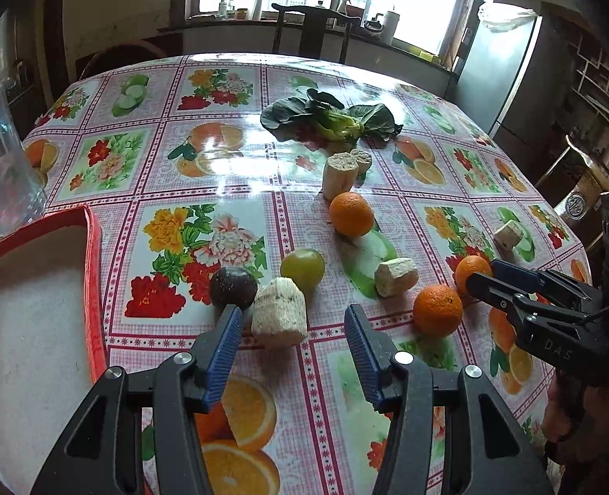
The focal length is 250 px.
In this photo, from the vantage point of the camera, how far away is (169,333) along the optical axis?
121 millimetres

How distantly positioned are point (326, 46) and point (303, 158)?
1.277 meters

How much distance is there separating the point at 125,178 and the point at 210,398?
0.213m

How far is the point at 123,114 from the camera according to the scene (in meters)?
0.214

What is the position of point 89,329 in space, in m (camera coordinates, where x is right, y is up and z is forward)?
(-0.115, -0.045, 0.090)

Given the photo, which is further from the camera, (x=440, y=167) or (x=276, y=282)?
(x=440, y=167)

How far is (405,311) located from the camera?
0.158 m

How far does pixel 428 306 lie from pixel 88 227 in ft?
0.733

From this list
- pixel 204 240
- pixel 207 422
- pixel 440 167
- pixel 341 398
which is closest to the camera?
pixel 207 422

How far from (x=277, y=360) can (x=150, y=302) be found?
85 mm

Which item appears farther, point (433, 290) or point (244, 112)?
point (244, 112)

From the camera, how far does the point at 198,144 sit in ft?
0.719

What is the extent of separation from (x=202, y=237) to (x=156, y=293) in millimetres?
51

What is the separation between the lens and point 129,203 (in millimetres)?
168

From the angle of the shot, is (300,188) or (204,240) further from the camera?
(300,188)

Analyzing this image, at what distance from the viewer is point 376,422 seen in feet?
0.365

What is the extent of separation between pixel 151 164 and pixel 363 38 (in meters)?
1.488

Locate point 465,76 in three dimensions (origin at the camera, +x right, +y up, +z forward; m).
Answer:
(1.099, 1.130, 1.084)

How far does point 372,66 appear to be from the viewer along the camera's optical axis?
115.7 centimetres

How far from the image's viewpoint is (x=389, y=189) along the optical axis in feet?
0.768

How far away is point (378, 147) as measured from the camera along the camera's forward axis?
0.897 feet

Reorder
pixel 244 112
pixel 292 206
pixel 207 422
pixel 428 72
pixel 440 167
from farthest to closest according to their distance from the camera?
pixel 428 72, pixel 440 167, pixel 244 112, pixel 292 206, pixel 207 422

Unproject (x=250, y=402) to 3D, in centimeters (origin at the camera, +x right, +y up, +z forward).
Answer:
(-2.7, -8.2, 10.9)
